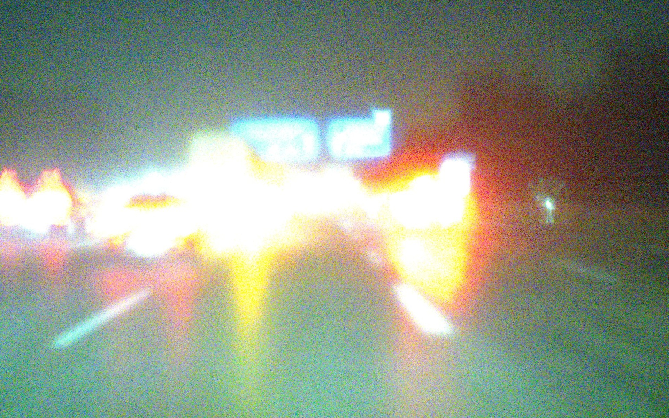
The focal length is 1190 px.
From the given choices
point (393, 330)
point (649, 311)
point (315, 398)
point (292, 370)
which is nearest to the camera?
point (315, 398)

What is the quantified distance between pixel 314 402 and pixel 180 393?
41.5 inches

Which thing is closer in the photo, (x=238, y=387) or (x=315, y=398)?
(x=315, y=398)

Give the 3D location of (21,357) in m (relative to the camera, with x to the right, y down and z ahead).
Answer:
(-2.72, 1.33, 10.45)

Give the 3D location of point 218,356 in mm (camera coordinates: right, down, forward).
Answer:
(-1029, 1370, 10838)

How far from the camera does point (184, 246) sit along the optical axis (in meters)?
21.2

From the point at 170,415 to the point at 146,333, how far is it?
4099 millimetres

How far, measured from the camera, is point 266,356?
11018 mm

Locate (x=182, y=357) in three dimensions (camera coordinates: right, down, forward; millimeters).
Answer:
(-1327, 1344, 10556)

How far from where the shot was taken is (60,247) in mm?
32629

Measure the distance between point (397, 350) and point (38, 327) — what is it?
4.04 meters

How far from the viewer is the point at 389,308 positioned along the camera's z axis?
15.1 metres

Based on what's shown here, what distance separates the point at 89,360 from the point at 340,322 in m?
3.73

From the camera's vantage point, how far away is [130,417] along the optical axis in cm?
802

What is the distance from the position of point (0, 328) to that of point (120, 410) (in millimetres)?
4802

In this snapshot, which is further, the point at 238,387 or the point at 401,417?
the point at 238,387

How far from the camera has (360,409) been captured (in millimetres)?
8278

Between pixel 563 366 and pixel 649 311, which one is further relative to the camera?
pixel 649 311

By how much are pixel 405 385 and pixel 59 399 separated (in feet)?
8.55

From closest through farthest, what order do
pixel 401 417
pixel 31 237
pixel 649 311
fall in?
pixel 401 417
pixel 649 311
pixel 31 237

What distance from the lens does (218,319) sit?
13.9m

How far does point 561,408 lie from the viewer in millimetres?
8238

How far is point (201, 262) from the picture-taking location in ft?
71.2
